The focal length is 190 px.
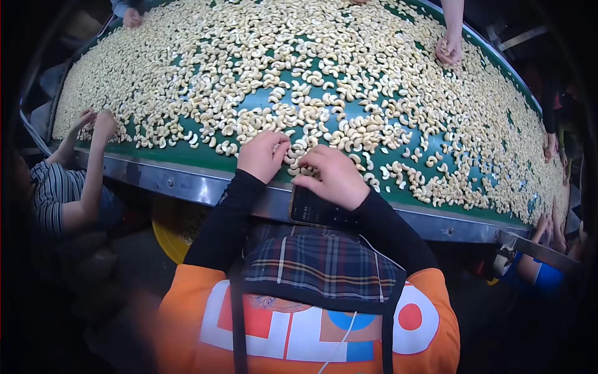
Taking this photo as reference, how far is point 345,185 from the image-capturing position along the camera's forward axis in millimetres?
282

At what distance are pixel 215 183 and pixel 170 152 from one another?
15.8 centimetres

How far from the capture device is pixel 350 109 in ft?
1.209

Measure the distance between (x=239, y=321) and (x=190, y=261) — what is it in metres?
0.205

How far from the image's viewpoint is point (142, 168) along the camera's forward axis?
1.160ft

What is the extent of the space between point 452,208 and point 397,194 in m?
0.183

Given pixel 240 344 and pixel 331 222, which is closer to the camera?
pixel 240 344

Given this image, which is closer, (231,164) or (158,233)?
(231,164)

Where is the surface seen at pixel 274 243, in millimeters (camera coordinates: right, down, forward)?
(-35, 64, 225)

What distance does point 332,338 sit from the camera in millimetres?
154

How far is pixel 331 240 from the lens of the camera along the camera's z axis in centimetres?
23.8

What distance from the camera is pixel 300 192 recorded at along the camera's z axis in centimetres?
34.5

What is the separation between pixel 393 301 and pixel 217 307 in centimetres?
18.7

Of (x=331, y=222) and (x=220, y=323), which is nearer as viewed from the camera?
(x=220, y=323)

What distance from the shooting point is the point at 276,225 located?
0.380m

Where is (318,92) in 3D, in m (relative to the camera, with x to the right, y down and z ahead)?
(0.030, -0.201, 0.363)

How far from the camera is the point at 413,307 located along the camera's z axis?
165mm

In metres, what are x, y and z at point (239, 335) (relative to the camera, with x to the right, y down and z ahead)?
(-0.056, 0.125, 0.124)

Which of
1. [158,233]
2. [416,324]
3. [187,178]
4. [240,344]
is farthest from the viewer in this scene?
[158,233]

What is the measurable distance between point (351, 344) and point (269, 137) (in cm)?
31.7

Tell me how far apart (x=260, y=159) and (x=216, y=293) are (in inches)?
8.29

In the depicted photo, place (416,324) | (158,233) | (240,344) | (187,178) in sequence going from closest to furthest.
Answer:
(240,344) → (416,324) → (187,178) → (158,233)

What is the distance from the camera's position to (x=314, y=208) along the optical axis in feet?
1.146
